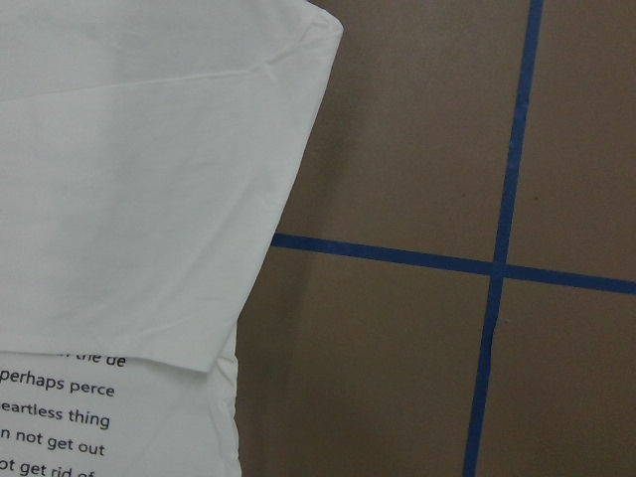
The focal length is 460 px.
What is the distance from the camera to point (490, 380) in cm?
34.2

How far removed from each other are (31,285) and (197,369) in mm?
134

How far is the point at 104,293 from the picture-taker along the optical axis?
1.060ft

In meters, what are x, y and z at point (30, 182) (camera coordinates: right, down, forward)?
(-0.204, -0.039, 0.324)

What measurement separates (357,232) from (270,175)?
0.076m

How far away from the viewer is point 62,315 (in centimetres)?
32.2

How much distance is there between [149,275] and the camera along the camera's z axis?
1.057 feet

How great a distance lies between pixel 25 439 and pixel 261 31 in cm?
33.5

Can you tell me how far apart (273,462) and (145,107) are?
27.2 centimetres

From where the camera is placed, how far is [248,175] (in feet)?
1.052

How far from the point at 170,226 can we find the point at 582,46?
333mm

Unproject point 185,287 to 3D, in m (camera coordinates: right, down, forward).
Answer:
(-0.092, 0.035, 0.317)

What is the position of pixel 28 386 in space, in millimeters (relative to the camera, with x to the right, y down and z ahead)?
(-204, 104, 321)

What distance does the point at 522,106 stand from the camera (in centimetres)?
34.3

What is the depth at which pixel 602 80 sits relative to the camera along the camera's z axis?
345 millimetres

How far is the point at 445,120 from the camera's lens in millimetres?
340

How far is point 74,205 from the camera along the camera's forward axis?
325 millimetres

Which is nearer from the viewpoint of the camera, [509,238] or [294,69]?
[294,69]

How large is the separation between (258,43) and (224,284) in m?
0.174
